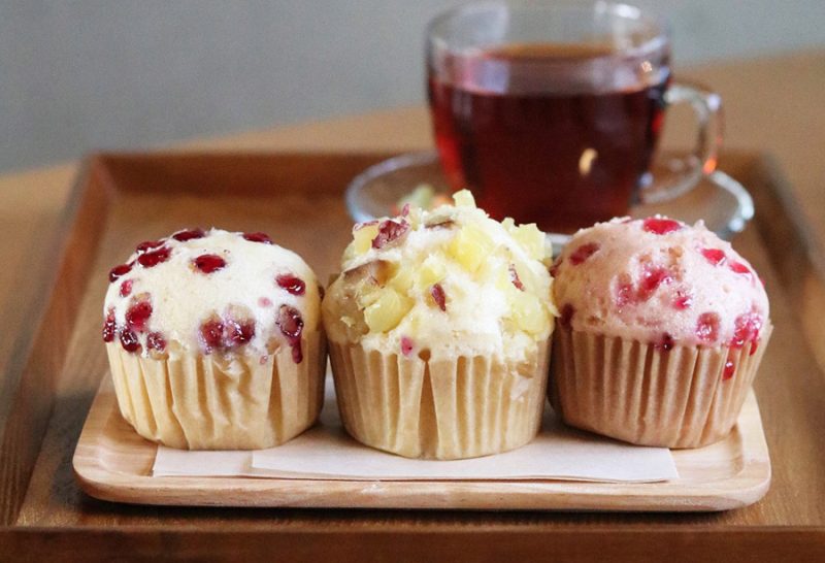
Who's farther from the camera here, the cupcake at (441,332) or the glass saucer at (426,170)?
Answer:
The glass saucer
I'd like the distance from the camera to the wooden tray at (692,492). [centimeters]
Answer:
52 cm
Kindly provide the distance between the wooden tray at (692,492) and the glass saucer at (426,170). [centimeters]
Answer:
30 cm
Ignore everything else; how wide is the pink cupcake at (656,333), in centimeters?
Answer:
7 cm
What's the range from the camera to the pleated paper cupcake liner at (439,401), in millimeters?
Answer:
529 mm
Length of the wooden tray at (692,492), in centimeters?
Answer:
19 cm
